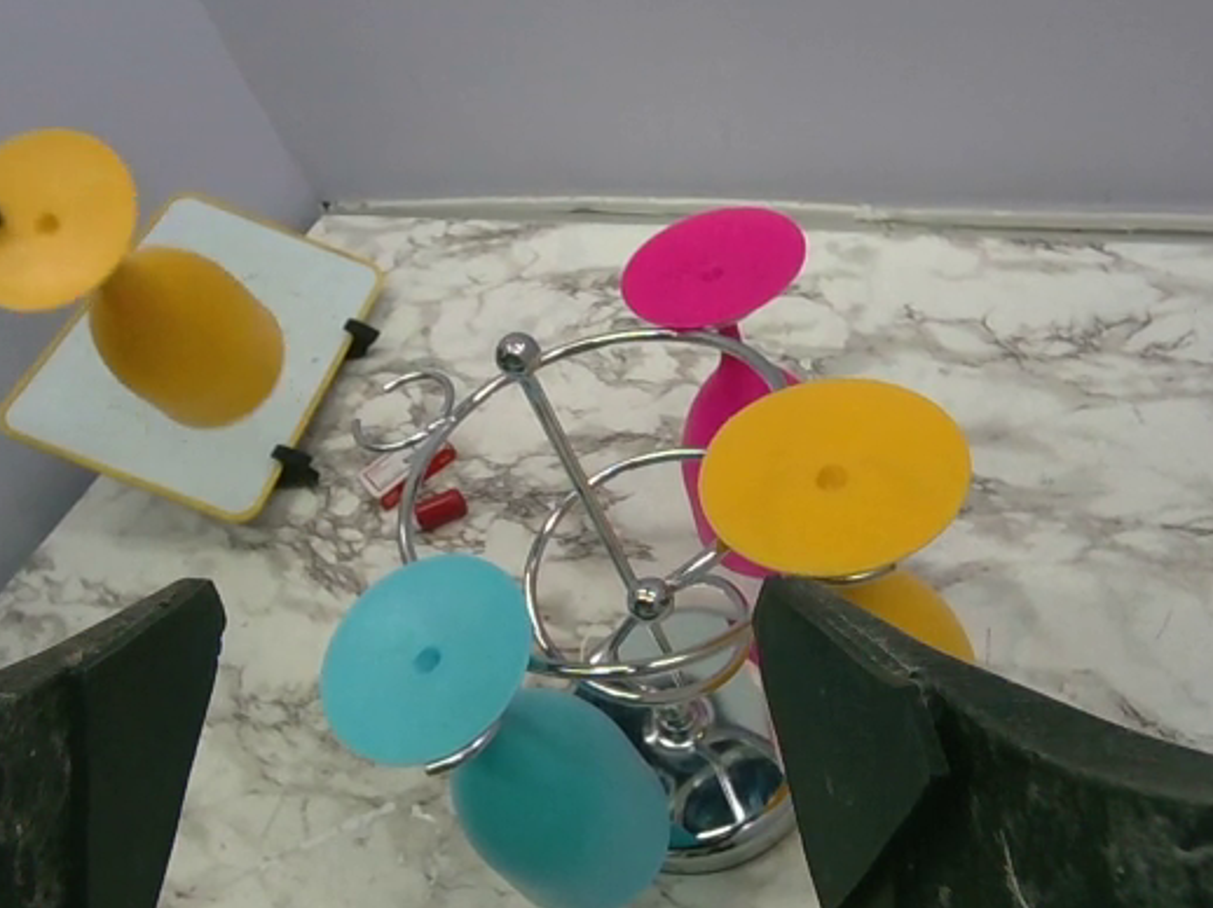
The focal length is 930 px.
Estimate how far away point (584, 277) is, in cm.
79.2
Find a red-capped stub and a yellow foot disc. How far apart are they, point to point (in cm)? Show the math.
Red-capped stub: pixel (439, 511), depth ≈ 65.5 cm
Yellow foot disc: pixel (834, 478), depth ≈ 26.6 cm
Gap across the image ≈ 15.4 cm
Depth gap = 65.5 - 26.6 = 38.9 cm
Distance = sqrt(gap across the image^2 + depth gap^2) = sqrt(15.4^2 + 38.9^2) = 41.8 cm
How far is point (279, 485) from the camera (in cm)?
74.6
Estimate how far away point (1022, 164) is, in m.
0.66
